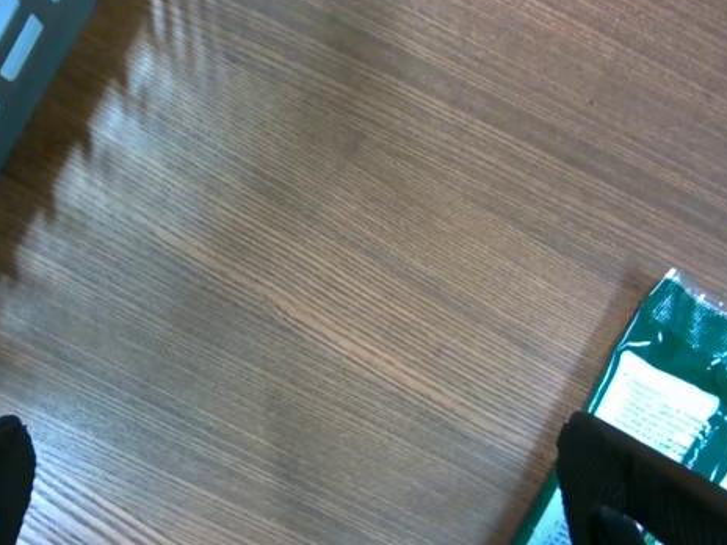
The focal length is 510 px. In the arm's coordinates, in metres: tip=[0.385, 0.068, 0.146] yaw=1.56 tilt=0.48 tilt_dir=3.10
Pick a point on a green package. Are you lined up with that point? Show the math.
Green package: pixel (696, 390)
Where the gripper would land: (291, 338)
Error right in the picture ~ 0.202 m
Error up in the picture ~ -0.024 m
Picture right, in the arm's axes = (cos(yaw), sin(yaw)) = (cos(1.56), sin(1.56)) = (0.011, 1.000)
Picture up, in the arm's axes = (-sin(yaw), cos(yaw)) = (-1.000, 0.011)
Move = error right * picture right + error up * picture up = 0.202 * (0.011, 1.000) + (-0.024) * (-1.000, 0.011) = (0.026, 0.202) m
Target = tip + move = (0.385, 0.068) + (0.026, 0.202) = (0.411, 0.270) m
Distance to move = sqrt(0.026**2 + 0.202**2) = 0.204 m
Lined up (within 0.02 m)? 0.204 >= 0.02, so no
